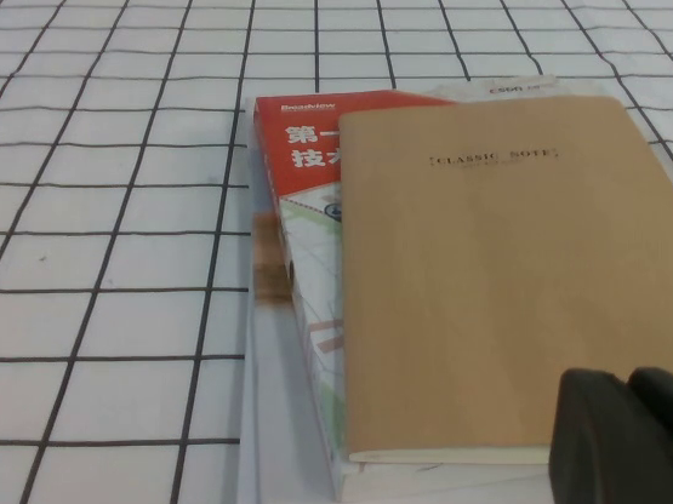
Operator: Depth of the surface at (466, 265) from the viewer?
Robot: Approximately 28.0 cm.
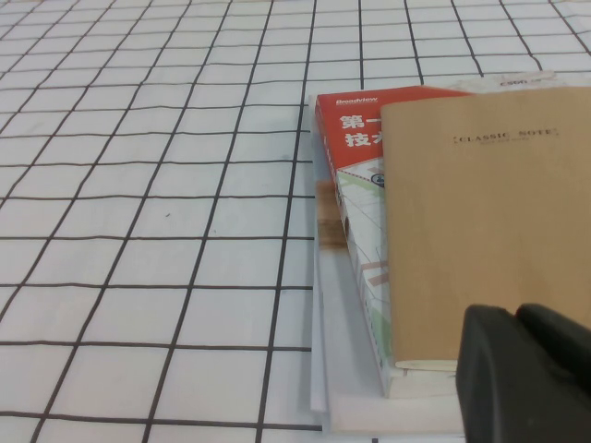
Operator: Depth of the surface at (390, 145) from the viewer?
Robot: Approximately 33.9 cm.
